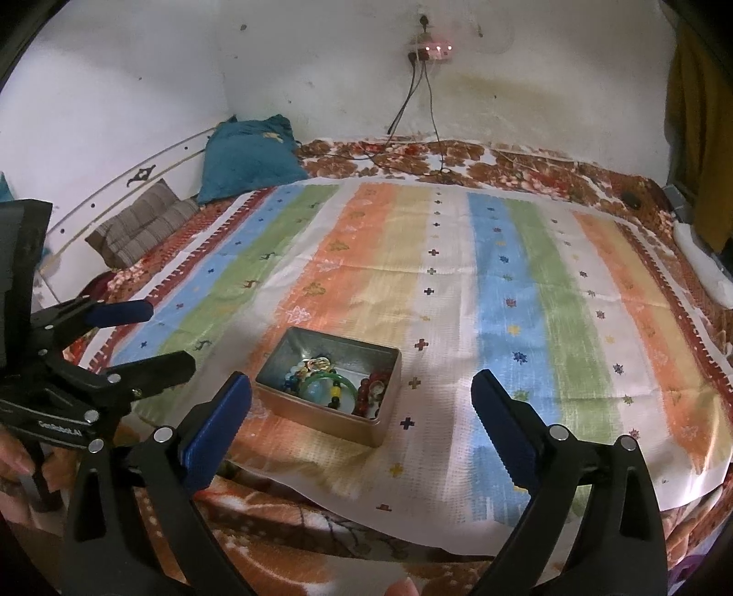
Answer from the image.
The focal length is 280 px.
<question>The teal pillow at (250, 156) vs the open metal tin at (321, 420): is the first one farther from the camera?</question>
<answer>yes</answer>
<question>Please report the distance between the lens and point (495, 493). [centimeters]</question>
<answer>20.5 cm</answer>
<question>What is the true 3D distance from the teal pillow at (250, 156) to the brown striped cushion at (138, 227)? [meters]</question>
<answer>0.454 m</answer>
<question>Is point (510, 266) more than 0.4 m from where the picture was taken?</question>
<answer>yes</answer>
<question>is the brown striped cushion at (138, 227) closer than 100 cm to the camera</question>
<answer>yes</answer>
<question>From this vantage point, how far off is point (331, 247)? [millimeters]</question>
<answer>569 mm</answer>
